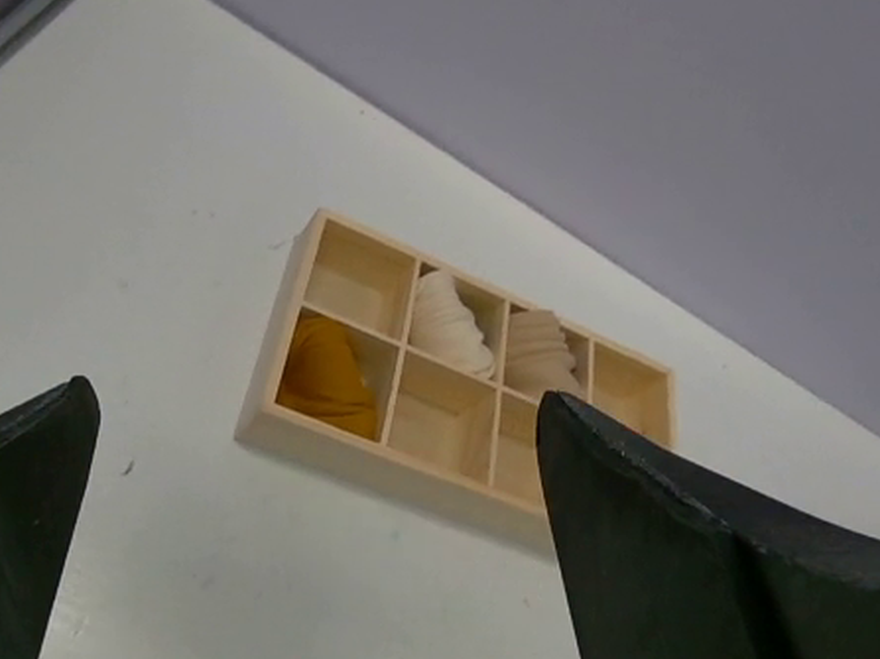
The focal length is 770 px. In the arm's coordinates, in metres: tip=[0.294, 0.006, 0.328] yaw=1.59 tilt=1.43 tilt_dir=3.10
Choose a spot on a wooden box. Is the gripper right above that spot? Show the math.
Wooden box: pixel (473, 477)
Going straight down, the gripper lands at: (79, 626)
Gap right in the picture ≈ 0.227 m
Gap up in the picture ≈ 0.107 m
Picture right, in the arm's axes = (cos(yaw), sin(yaw)) = (cos(1.59), sin(1.59)) = (-0.019, 1.000)
Picture up, in the arm's axes = (-sin(yaw), cos(yaw)) = (-1.000, -0.019)
Move = gap right × picture right + gap up × picture up = 0.227 × (-0.019, 1.000) + 0.107 × (-1.000, -0.019) = (-0.111, 0.225) m
Goal = tip + move = (0.294, 0.006) + (-0.111, 0.225) = (0.183, 0.231) m
Length of the move = √((-0.111)² + 0.225²) = 0.251 m
Lined up (within 0.02 m)? 0.251 ≥ 0.02, so no
